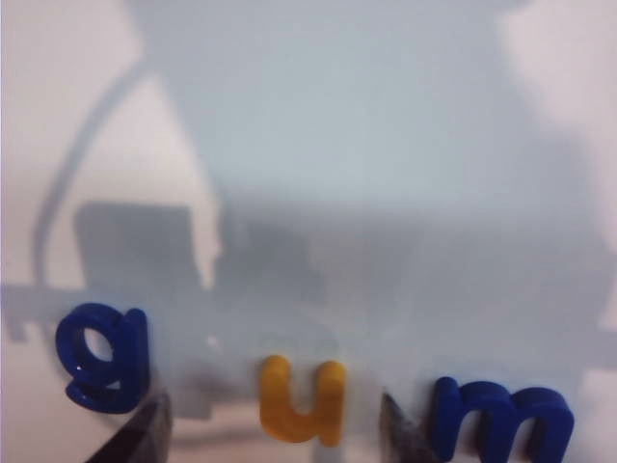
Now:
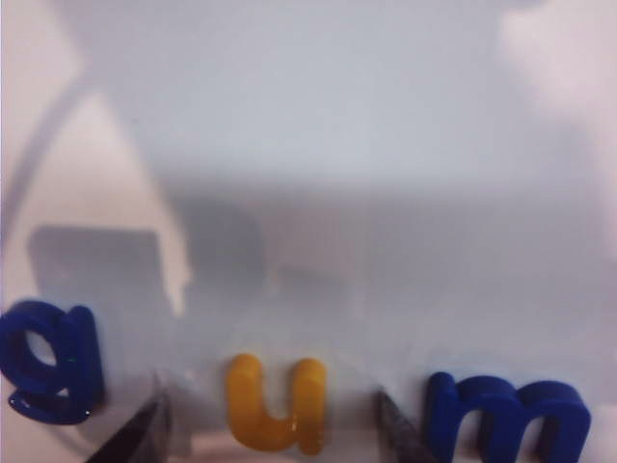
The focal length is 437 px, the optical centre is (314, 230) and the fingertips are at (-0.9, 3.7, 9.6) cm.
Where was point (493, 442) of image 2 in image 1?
[489, 441]
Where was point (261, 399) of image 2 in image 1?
[288, 396]
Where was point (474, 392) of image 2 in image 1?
[474, 395]
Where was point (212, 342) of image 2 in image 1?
[246, 341]
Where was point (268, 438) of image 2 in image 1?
[293, 431]
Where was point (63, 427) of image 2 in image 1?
[113, 416]
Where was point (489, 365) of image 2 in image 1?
[487, 372]
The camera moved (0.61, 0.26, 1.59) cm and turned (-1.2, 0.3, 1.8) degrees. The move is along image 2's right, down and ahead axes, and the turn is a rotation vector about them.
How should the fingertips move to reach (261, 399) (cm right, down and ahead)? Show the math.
Same point in image 1: (288, 396)
Lens distortion: small
Corrected for the turn = (288, 396) rotated by (1.2, -0.3, -1.8) degrees = (291, 386)
Disparity in x = 291 − 261 = 30 px
Pixels from centre = 291 − 314 = -23 px
Depth = (focal length × move right − pixels from centre × move ahead) / disparity = (437 × 0.61 − (-23) × 1.59) / 30 = (266.57 − (-36.57)) / 30 = 303.14 / 30 = 10.1 cm
Right of the camera = (x − centre x) × depth / focal length = (261 − 314) × 10.1 / 437 = -1.2 cm
Down from the camera = (y − centre y) × depth / focal length = (399 − 230) × 10.1 / 437 = 3.9 cm
Offset = (right, down, depth) − fingertips = (-1.2, 3.9, 10.1) − (-0.9, 3.7, 9.6) = (-0.3, 0.2, 0.5) cm
Between the fingers? yes
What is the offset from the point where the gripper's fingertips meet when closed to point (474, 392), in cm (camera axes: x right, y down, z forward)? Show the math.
Same point in image 1: (474, 395)
Lens distortion: small
Corrected for the turn = (474, 395) rotated by (1.2, -0.3, -1.8) degrees = (475, 379)
Disparity in y = 379 − 392 = -13 px
Pixels from centre = 379 − 230 = 149 px
Depth = (focal length × move down − pixels from centre × move ahead) / disparity = (437 × 0.26 − 149 × 1.59) / (-13) = (113.62 − 236.91) / (-13) = -123.29 / (-13) = 9.5 cm
Right of the camera = (x − centre x) × depth / focal length = (474 − 314) × 9.5 / 437 = 3.5 cm
Down from the camera = (y − centre y) × depth / focal length = (392 − 230) × 9.5 / 437 = 3.5 cm
Offset = (right, down, depth) − fingertips = (3.5, 3.5, 9.5) − (-0.9, 3.7, 9.6) = (4.4, -0.2, -0.1) cm
Between the fingers? maybe
